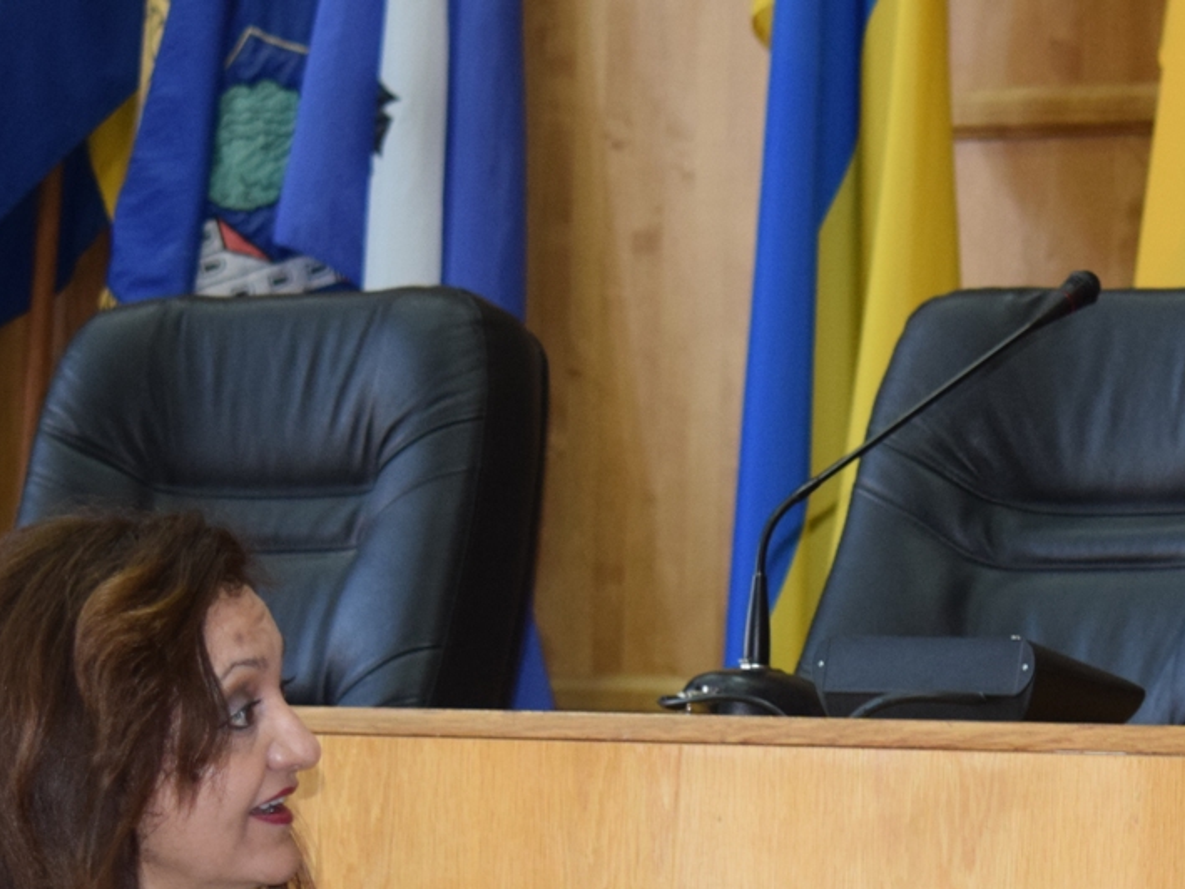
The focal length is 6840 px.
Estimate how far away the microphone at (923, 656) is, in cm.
518.4
